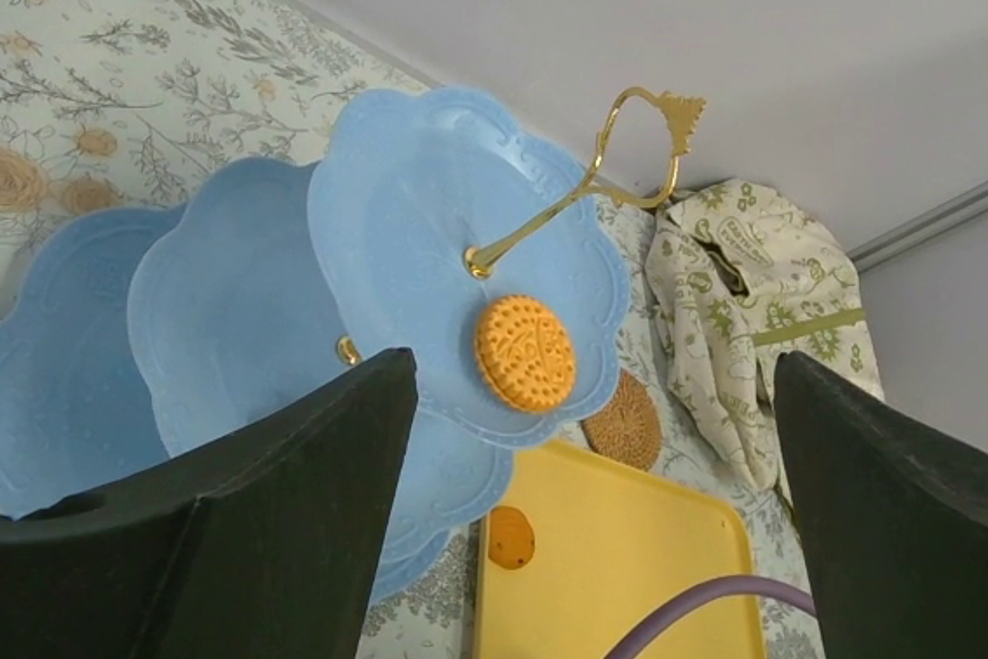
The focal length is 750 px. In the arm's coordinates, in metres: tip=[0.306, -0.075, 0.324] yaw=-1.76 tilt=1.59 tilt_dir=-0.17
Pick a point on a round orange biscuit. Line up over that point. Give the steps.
Round orange biscuit: pixel (523, 344)
Spot straight below the gripper: (82, 654)
Offset right in the picture ≈ 0.062 m
Offset up in the picture ≈ 0.088 m
Picture right, in the arm's axes = (cos(yaw), sin(yaw)) = (cos(-1.76), sin(-1.76)) = (-0.188, -0.982)
Picture up, in the arm's axes = (-sin(yaw), cos(yaw)) = (0.982, -0.188)
Move = offset right × picture right + offset up × picture up = 0.062 × (-0.188, -0.982) + 0.088 × (0.982, -0.188) = (0.075, -0.077) m
Goal = tip + move = (0.306, -0.075) + (0.075, -0.077) = (0.381, -0.152) m
Length of the move = √(0.075² + (-0.077)²) = 0.107 m
Lined up already (within 0.02 m)? 0.107 ≥ 0.02, so no
